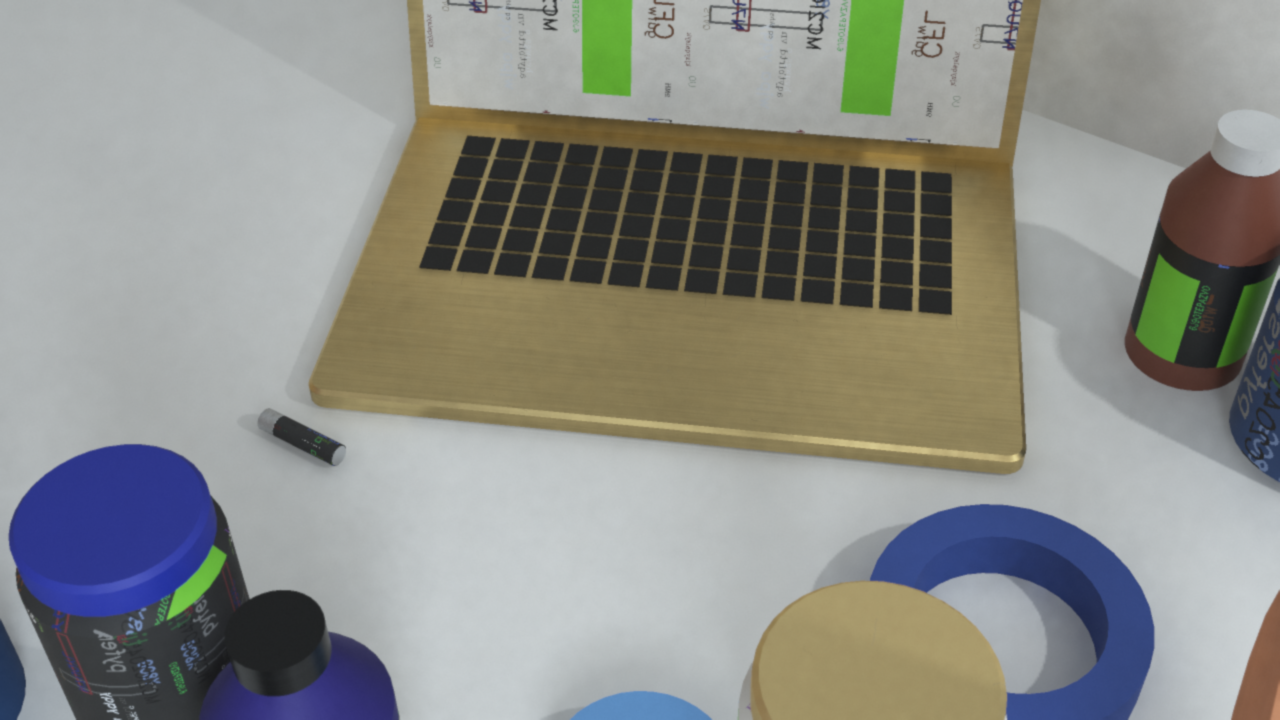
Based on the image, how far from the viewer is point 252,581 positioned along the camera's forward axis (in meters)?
0.663

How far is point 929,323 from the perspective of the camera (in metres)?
0.757

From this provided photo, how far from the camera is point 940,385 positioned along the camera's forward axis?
72.7 cm

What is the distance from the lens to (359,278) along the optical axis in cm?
78.3

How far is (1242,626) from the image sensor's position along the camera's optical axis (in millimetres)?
644

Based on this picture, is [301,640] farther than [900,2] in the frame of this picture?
No

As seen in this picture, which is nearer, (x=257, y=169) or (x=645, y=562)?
(x=645, y=562)

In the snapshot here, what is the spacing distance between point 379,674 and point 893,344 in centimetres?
33.2

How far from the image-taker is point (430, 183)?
838 mm

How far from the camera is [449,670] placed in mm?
631

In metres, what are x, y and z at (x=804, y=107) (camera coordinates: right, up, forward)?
(0.088, 0.135, 0.845)

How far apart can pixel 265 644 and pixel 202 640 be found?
0.051 meters

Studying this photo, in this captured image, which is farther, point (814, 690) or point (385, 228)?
point (385, 228)

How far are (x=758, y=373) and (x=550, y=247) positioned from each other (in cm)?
13.5

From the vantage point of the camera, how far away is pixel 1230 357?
728mm

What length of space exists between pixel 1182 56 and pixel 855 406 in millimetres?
279

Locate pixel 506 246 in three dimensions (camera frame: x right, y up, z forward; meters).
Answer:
(-0.067, 0.057, 0.799)

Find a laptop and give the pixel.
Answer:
(704, 227)
